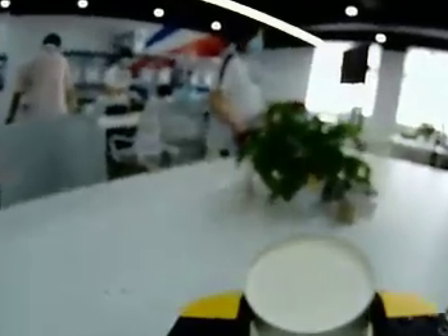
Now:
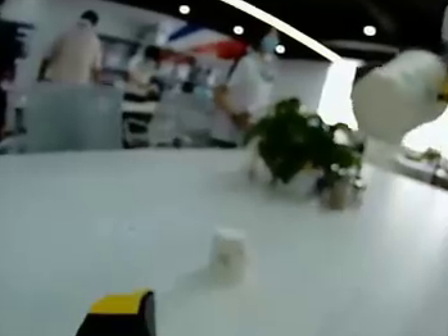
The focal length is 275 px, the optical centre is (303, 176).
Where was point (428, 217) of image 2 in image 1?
[441, 214]
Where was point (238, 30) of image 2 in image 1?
[216, 25]
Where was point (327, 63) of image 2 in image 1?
[311, 48]
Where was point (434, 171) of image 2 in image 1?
[432, 148]
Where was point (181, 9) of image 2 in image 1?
[155, 13]
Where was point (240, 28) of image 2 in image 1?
[218, 24]
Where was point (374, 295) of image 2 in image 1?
hidden
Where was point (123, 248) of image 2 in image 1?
[121, 324]
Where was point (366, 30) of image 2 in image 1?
[348, 10]
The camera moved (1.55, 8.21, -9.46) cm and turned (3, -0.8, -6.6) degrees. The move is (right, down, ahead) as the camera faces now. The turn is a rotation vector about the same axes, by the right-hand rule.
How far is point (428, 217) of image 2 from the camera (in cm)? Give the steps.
In image 1: (441, 214)
Lens distortion: too large to triangulate
Estimated depth ≈ 103.7 cm
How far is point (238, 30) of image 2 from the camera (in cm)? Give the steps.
In image 1: (216, 25)
Lens distortion: too large to triangulate
Estimated depth ≈ 529.2 cm
